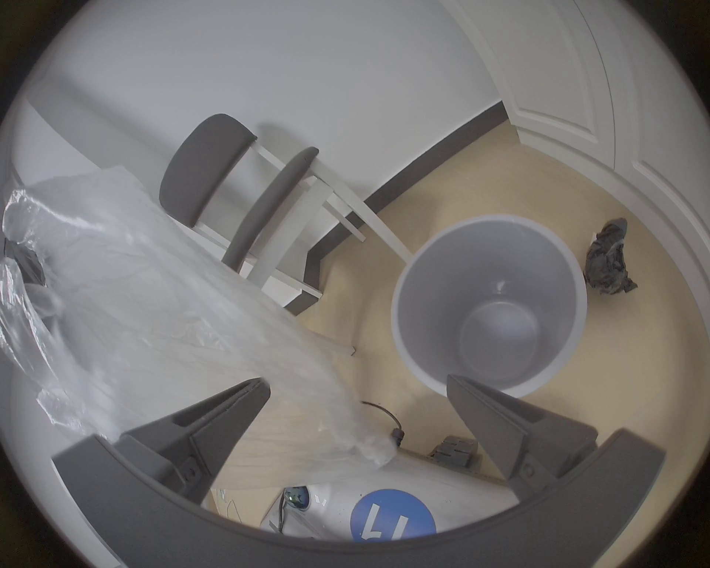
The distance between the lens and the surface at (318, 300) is 893 millimetres.
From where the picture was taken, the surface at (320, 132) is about 603 millimetres away.
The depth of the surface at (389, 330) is 538 millimetres.
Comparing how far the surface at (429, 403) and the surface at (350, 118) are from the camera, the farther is the surface at (350, 118).
